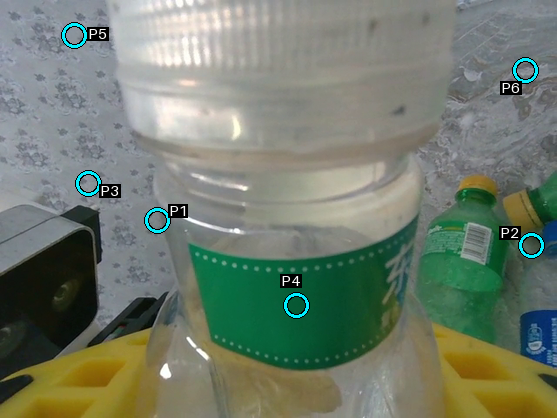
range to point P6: 350 mm
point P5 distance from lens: 533 mm
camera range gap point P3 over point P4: 535 mm
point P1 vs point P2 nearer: Point P2
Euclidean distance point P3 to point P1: 139 mm
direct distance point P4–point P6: 417 mm
